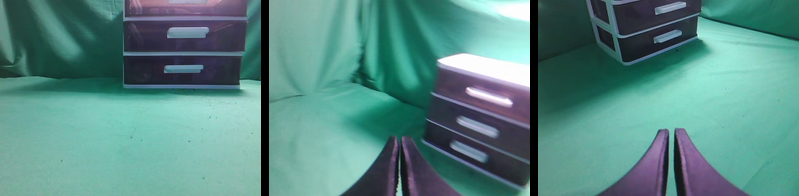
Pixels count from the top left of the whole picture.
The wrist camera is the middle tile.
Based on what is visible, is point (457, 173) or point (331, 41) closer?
point (457, 173)

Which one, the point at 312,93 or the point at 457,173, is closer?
the point at 457,173

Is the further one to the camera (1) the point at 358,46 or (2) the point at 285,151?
(1) the point at 358,46

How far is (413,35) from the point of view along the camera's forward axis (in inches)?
35.27

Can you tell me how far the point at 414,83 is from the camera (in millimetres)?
957

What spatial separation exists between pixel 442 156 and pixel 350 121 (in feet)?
1.22

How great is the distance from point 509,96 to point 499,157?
183 mm

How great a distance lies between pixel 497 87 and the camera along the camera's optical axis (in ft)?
1.63

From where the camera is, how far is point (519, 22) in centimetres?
61.1

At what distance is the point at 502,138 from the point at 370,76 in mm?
744

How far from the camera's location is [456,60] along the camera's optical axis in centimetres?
62.7

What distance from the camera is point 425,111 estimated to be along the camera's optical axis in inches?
36.78

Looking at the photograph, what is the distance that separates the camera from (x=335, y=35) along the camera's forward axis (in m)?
0.93

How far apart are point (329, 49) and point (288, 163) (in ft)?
1.79

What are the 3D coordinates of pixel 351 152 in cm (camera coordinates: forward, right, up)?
(62.2, -15.2, -19.3)

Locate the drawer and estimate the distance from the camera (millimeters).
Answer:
[452,87], 572 millimeters

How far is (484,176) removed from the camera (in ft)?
1.92

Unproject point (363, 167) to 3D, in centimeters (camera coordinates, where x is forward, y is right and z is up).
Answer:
(57.3, -10.4, -21.8)
